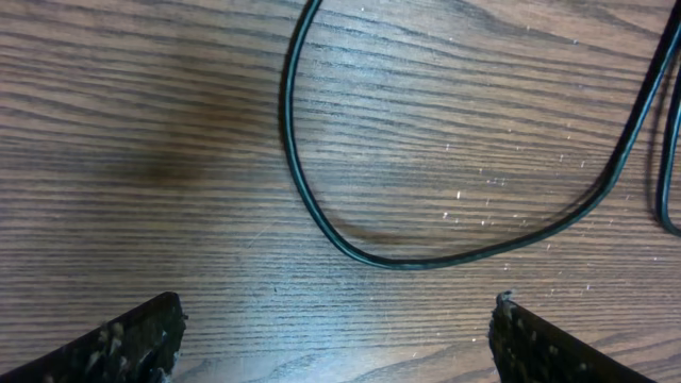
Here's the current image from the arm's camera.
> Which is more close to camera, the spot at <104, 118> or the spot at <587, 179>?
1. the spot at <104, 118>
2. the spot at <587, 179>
1. the spot at <104, 118>
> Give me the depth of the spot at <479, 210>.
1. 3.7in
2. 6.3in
2. 6.3in
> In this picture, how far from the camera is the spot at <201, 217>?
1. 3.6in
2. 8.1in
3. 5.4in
3. 5.4in
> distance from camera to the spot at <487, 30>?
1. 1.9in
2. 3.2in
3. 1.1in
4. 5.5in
4. 5.5in
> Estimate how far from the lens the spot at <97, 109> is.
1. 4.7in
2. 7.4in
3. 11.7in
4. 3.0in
1. 4.7in
